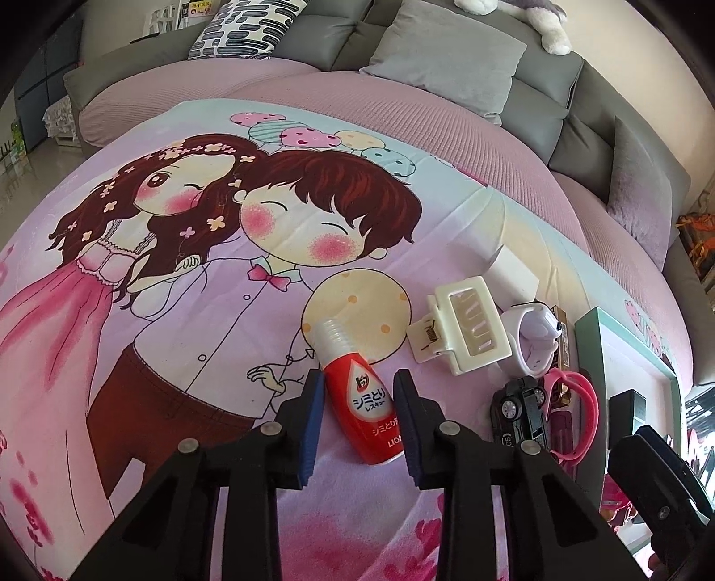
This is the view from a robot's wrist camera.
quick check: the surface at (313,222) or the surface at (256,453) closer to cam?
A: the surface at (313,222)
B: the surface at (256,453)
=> B: the surface at (256,453)
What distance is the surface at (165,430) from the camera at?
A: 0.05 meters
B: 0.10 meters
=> B: 0.10 meters
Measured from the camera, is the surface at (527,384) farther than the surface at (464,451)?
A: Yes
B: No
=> A: Yes
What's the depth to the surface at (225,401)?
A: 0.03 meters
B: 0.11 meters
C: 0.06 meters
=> B: 0.11 meters
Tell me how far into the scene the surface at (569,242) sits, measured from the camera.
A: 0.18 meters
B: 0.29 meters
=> B: 0.29 meters
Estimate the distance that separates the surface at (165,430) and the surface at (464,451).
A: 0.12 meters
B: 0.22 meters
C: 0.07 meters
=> A: 0.12 meters
